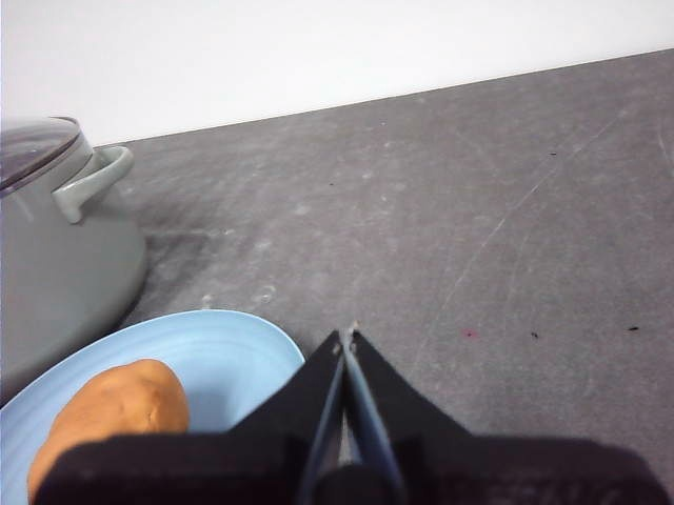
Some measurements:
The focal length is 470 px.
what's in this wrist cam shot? A gripper is over a scuffed dark grey tabletop, with a lidded pot and a plate holding a lumpy orange-brown item on the left.
Say the depth of the surface at 432,254. (in mm) A rough figure will do. about 368 mm
Is the plate at 226,363 farther from the camera than the surface at 314,382, or is it the other way around? the plate at 226,363
i need the depth for the surface at 298,309
(in mm) A rough figure will do. about 348 mm
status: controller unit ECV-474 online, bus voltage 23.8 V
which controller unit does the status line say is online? Controller unit ECV-474 is online.
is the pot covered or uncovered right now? The pot is covered with a lid.
Can you tell if the surface at 552,195 is closer to the camera than the surface at 333,181? (Y/N) Y
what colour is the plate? Light blue
